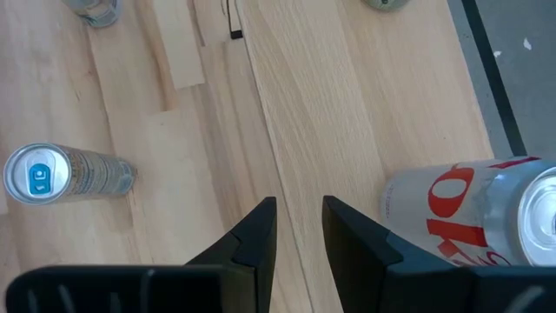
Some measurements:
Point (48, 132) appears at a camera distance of 361 millimeters.
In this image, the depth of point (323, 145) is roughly 243 millimeters.
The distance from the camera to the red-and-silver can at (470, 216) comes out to 139 millimeters.
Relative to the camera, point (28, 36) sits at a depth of 370 millimeters.
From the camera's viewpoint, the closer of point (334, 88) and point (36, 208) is point (334, 88).
